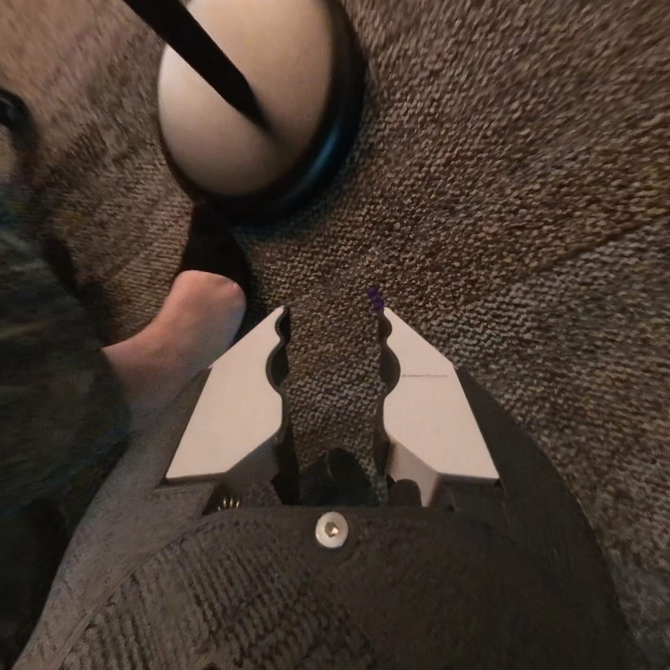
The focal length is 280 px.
> quick check: the spot at (129, 411) or the spot at (164, 216) closer to cam?
A: the spot at (164, 216)
B: the spot at (129, 411)
B
> What is the distance between the camera and the spot at (616, 659) in centimeters? Roughly is fine.
4 cm
> How far is it from the spot at (580, 185) over to the spot at (164, 216)?
A: 10 cm
B: 21 cm
C: 45 cm
D: 5 cm
C
> Estimate, in the real 3D scene, the distance from the spot at (633, 12) to the spot at (304, 583).
A: 10 cm
B: 39 cm
C: 20 cm
B
> The spot at (304, 583) closer than the spot at (218, 466)?
A: Yes
B: No
A
